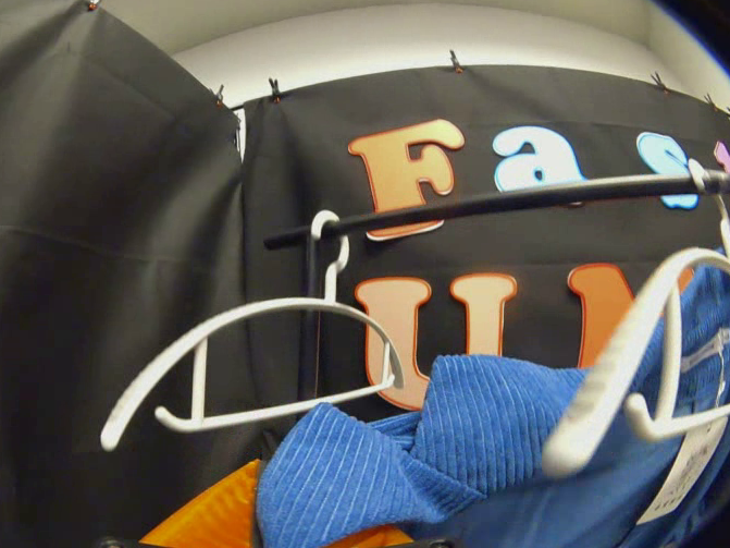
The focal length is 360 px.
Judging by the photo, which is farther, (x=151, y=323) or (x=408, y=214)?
(x=151, y=323)

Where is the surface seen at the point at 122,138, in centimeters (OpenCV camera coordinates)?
(-42.0, -29.4, 47.6)

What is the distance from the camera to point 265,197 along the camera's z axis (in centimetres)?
86.0

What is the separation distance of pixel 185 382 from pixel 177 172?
0.499 meters

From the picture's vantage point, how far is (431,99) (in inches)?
30.39

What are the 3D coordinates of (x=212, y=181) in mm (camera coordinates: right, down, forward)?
(-360, -264, 763)

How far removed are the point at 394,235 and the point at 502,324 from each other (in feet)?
0.982

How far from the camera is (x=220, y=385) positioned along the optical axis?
63.8 cm

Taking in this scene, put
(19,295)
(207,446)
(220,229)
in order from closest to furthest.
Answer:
(19,295) → (207,446) → (220,229)

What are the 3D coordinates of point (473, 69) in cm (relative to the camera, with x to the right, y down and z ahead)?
(33.5, -61.6, 75.8)

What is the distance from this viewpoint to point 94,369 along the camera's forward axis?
37.5 centimetres

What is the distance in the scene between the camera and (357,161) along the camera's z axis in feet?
2.606

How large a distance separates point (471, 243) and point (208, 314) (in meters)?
0.571

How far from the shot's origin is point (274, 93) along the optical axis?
0.914 metres

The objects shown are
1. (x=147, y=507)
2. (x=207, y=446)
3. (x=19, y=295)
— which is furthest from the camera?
(x=207, y=446)

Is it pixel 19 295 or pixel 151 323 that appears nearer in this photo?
pixel 19 295

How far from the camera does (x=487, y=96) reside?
0.731m

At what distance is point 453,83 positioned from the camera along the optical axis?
0.764m

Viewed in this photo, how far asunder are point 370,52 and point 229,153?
614 millimetres

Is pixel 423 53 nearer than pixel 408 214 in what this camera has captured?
No

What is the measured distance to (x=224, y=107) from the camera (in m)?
0.859

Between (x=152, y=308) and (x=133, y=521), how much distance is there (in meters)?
0.448

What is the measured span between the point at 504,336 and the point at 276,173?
0.702 meters
